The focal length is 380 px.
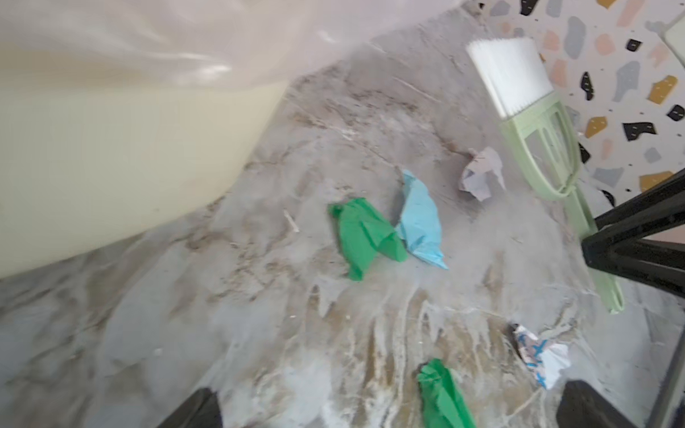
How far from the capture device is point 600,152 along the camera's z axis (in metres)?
0.587

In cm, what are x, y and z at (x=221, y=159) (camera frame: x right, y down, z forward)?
(-6.2, -2.7, 20.8)

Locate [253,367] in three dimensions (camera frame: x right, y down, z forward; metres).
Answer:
(-0.051, 0.084, 0.241)

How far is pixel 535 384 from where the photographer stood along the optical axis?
323 mm

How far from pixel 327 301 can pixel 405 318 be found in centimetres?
6.5

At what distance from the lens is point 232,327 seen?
0.805 feet

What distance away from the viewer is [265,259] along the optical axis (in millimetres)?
272

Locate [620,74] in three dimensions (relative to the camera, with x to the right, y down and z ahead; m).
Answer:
(0.432, -0.202, 0.537)

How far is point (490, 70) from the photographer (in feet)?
0.609

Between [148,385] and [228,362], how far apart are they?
1.56 inches

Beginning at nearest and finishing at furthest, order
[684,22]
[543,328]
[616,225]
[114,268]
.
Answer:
1. [684,22]
2. [616,225]
3. [114,268]
4. [543,328]

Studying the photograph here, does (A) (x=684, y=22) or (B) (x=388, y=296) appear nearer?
(A) (x=684, y=22)

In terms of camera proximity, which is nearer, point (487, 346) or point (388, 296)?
point (388, 296)

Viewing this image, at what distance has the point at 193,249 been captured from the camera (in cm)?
25.6

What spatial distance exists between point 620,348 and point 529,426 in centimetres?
17.9

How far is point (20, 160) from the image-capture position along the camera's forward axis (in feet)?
0.414

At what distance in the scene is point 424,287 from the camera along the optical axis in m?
0.318

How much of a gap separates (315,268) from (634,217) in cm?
20.1

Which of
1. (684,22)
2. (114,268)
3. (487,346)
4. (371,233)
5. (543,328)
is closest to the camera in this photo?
(684,22)

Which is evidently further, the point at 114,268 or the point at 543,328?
the point at 543,328

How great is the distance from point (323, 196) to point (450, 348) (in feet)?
0.500

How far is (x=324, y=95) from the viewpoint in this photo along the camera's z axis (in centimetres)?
36.5

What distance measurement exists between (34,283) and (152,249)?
0.173 ft
